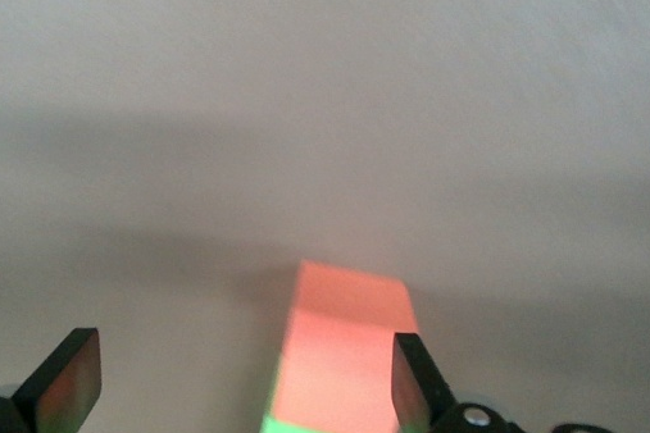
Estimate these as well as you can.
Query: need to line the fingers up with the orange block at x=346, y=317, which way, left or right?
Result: right
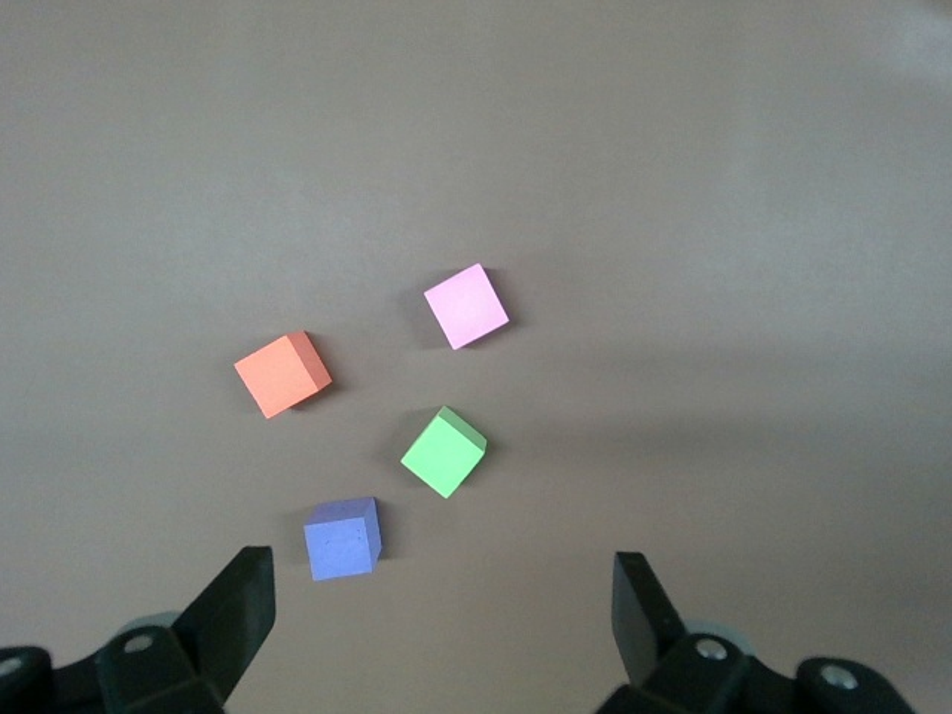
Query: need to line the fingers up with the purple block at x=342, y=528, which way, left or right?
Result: left
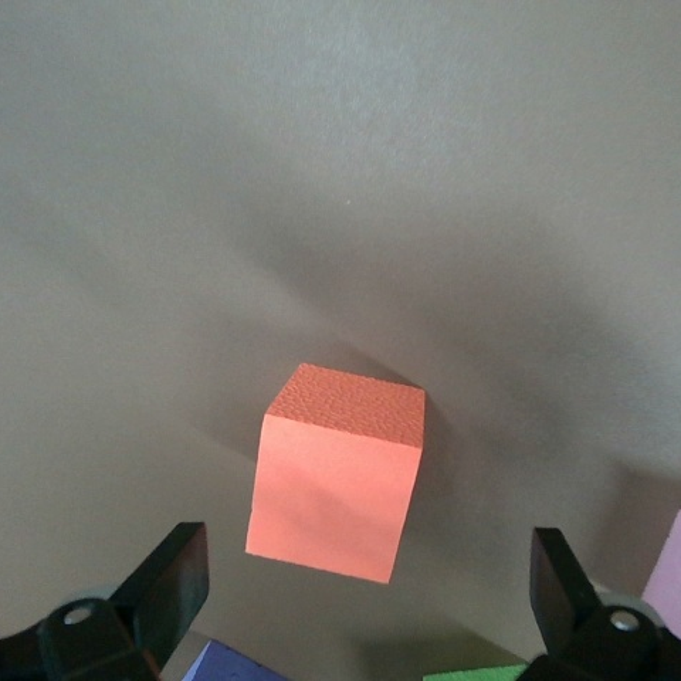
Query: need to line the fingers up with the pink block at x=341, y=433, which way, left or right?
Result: left
